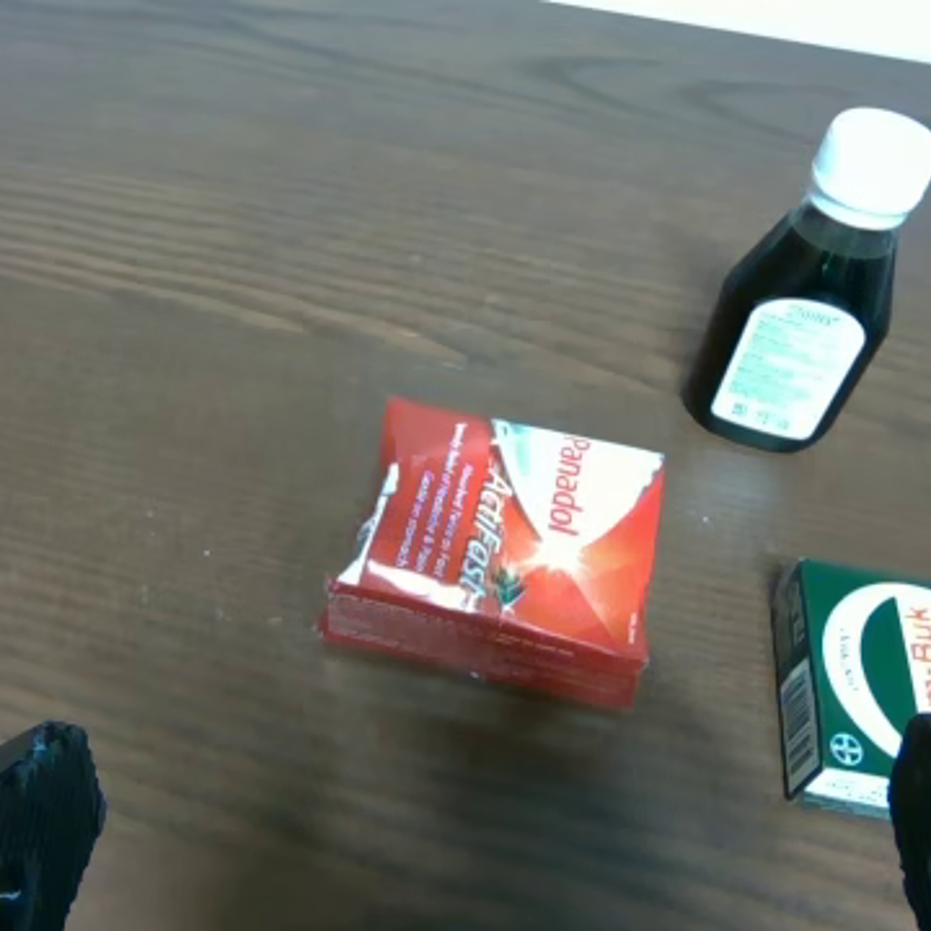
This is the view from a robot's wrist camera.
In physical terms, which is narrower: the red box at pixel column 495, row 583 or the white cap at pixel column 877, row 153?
the white cap

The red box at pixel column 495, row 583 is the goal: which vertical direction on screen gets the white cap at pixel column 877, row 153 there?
down

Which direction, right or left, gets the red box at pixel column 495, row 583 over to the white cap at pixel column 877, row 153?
right

